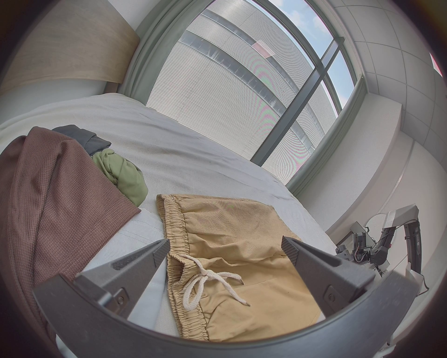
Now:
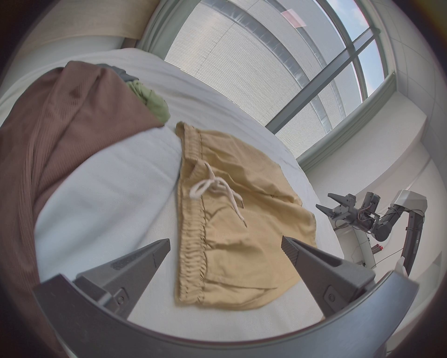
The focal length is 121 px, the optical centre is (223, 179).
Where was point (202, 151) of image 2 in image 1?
[189, 240]
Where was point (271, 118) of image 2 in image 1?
[255, 151]
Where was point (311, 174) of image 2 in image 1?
[303, 197]
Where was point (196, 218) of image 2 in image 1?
[196, 323]
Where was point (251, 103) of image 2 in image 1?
[234, 140]
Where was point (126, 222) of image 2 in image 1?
out of view
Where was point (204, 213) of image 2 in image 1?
[203, 314]
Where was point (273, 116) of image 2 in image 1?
[257, 148]
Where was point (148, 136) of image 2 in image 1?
[122, 239]
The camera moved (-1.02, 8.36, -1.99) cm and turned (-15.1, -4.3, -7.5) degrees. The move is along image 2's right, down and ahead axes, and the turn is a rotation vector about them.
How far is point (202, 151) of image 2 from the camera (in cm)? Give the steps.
Match in image 1: (189, 240)
Lens distortion: too large to triangulate
Estimated depth: about 19.7 cm
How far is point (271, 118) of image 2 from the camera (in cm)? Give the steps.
Match in image 1: (255, 151)
Lens distortion: too large to triangulate
Estimated depth: about 133.2 cm
